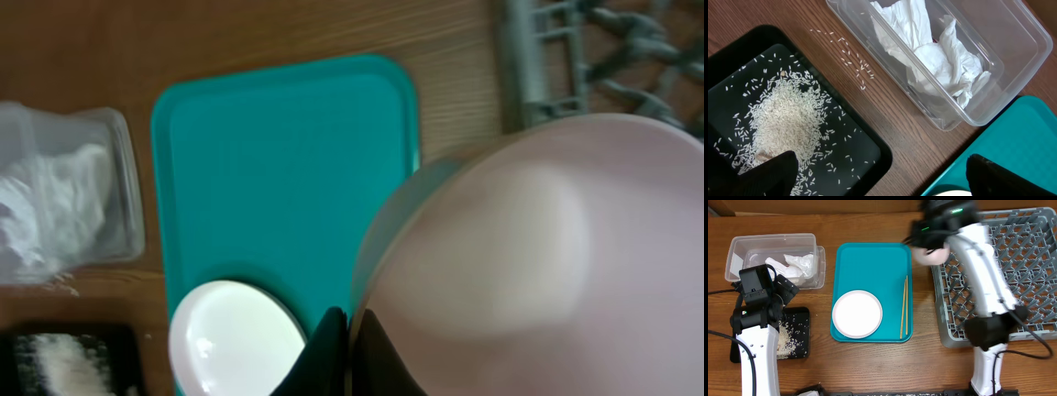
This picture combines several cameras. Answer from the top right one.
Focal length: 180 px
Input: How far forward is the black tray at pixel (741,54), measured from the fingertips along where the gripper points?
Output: 19.8 cm
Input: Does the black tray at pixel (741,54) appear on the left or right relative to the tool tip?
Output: Left
